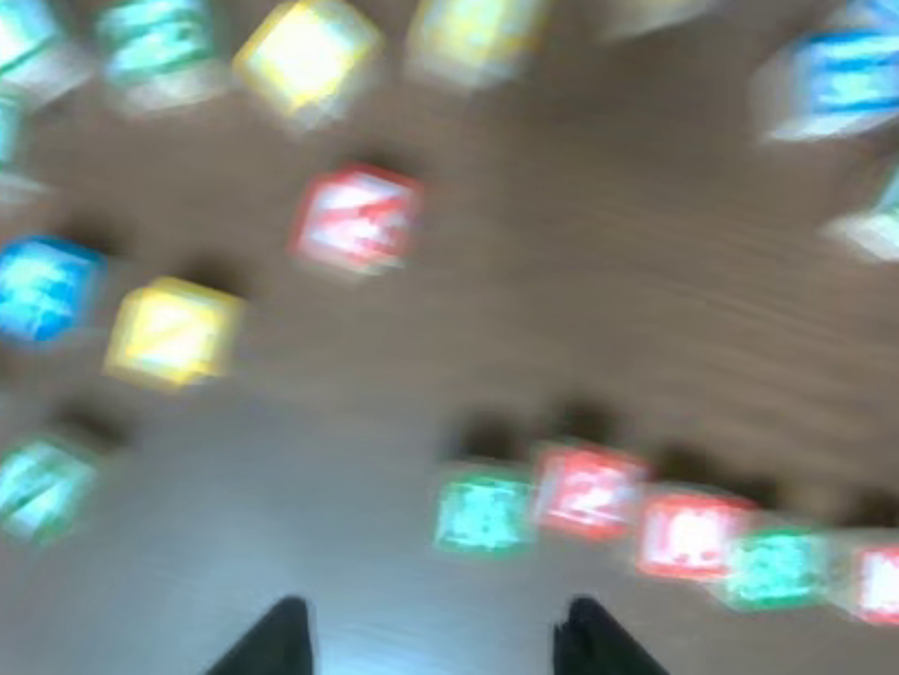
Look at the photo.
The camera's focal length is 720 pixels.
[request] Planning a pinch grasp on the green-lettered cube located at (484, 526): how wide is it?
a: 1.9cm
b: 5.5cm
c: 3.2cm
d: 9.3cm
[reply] c
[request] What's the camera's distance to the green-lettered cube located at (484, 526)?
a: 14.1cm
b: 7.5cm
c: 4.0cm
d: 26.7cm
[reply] d
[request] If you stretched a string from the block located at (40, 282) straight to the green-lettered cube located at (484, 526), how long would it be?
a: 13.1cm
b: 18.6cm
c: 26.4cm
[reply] b
